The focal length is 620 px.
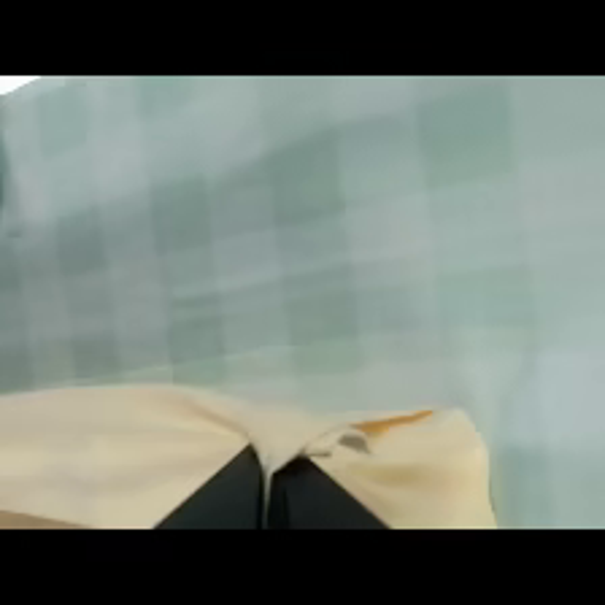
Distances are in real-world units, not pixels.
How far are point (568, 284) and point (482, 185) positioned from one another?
0.056m

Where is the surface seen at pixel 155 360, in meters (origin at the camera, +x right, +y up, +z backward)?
(-0.064, -0.015, -0.370)

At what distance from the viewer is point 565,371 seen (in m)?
0.262

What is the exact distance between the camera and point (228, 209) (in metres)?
0.333

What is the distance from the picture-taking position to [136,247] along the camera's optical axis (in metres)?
0.367

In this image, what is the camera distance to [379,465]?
0.293 m

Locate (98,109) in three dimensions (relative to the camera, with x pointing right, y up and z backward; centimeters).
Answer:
(-9.8, 13.5, -37.0)

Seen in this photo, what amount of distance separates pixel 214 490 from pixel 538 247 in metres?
0.185

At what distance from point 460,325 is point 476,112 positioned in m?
0.093

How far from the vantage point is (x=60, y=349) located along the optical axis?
0.409 metres

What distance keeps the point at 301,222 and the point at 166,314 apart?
0.330 feet

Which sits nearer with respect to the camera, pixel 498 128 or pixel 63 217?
pixel 498 128

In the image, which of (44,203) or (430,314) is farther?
(44,203)

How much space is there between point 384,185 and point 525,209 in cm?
6.3

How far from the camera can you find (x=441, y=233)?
0.280 metres

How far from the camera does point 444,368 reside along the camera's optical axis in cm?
28.7

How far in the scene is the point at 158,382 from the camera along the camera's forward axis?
0.371 meters

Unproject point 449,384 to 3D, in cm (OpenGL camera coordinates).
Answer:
(8.7, -2.3, -28.6)

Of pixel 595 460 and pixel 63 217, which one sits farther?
pixel 63 217

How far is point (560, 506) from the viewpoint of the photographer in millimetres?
269

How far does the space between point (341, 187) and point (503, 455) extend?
14.6 cm
